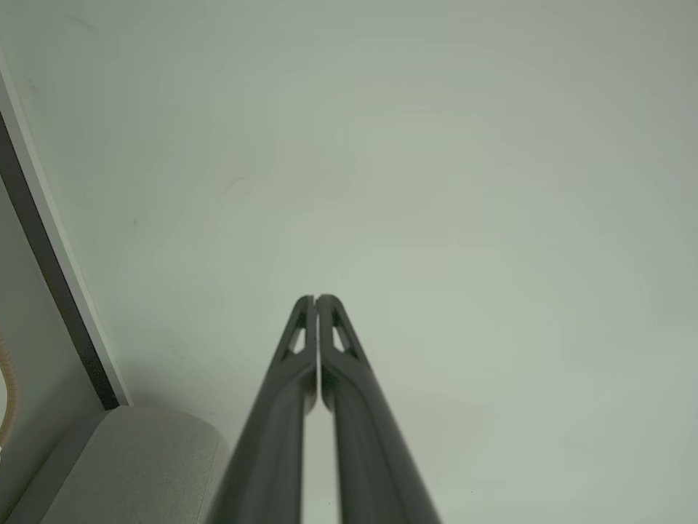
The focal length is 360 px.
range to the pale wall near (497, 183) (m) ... 0.578
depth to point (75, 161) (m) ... 0.506
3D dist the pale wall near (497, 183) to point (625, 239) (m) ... 0.261
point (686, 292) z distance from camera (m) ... 0.705
